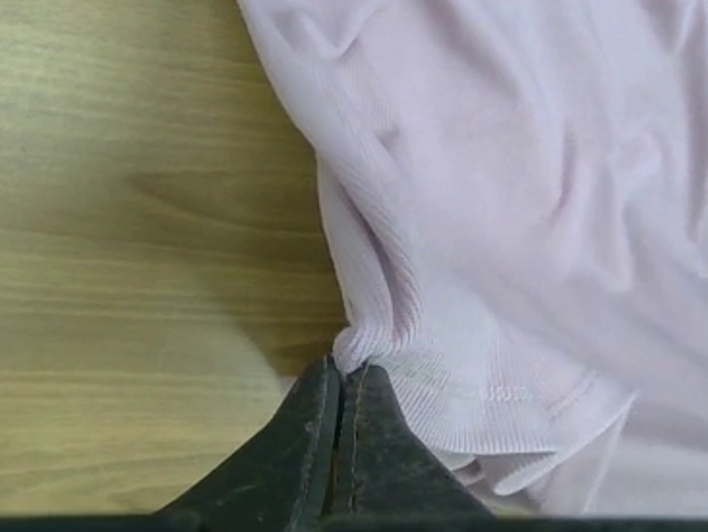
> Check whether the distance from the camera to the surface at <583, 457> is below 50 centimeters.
yes
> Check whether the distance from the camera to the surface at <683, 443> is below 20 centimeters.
no
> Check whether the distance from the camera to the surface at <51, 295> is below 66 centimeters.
yes
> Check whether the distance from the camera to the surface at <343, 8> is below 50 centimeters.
yes
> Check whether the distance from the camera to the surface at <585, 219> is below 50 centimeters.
yes
